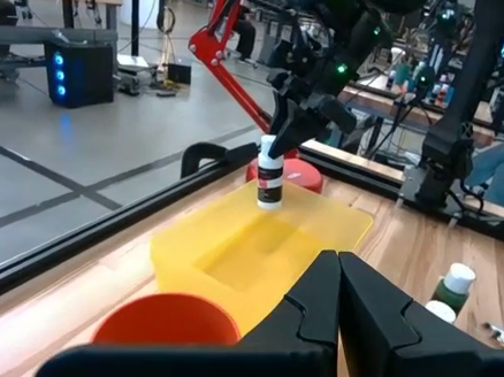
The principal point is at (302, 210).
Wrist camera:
**Question:** I'm trying to figure out where the bottle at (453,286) is compared to the tips of the gripper fingers. Can you give me x, y, z in centimeters? The axes follow the camera: x right, y down, z forward.
**Answer:** [15.7, 6.5, 29.8]

**Question:** Give the coordinates of the red cup relative to where the fingertips meet when the gripper is closed, in centimeters, camera axes x right, y down, z forward.
**Answer:** [-10.4, 5.6, 15.1]

